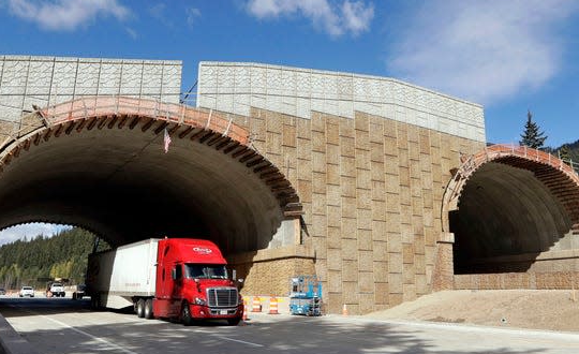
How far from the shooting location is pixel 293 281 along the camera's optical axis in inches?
1049

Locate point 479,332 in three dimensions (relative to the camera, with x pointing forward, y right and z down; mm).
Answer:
(19038, 7224, 5935)

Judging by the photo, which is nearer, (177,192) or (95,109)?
(95,109)

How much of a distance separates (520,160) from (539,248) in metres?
9.97

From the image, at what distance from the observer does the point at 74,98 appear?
23.5 meters

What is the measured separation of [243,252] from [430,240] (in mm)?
12138

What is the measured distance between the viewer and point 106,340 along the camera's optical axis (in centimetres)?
1426

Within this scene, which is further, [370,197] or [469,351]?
[370,197]

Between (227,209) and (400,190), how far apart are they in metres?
11.1

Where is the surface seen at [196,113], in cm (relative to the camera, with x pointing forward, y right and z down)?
(2499, -469, -316)

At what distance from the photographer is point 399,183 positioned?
31892 mm

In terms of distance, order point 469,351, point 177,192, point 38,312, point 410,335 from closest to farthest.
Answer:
point 469,351
point 410,335
point 38,312
point 177,192

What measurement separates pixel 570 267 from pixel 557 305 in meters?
17.5

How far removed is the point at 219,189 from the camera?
101ft

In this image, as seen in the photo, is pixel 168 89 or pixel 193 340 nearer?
pixel 193 340

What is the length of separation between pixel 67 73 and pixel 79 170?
7.70 m

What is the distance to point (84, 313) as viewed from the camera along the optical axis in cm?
2705

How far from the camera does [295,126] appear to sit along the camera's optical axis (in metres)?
29.4

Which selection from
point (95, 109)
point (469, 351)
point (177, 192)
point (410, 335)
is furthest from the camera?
point (177, 192)

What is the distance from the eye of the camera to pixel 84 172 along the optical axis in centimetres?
3017

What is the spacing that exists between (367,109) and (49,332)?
73.5 ft

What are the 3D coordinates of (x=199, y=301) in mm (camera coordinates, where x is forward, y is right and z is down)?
(19876, -3655, 5093)

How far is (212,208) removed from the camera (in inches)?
1312
